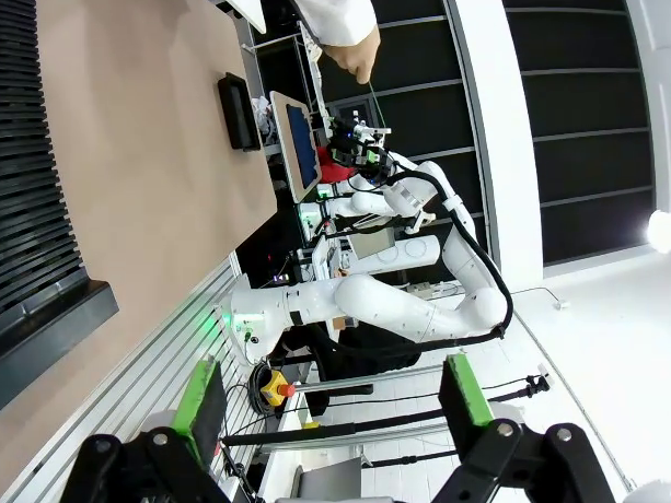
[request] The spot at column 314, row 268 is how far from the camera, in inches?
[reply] 84.5
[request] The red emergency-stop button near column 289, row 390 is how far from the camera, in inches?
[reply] 43.0
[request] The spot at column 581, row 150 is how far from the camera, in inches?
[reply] 174.1
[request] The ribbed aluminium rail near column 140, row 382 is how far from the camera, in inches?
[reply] 24.1
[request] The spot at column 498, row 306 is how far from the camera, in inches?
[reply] 36.0
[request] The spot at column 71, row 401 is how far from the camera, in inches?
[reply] 11.2
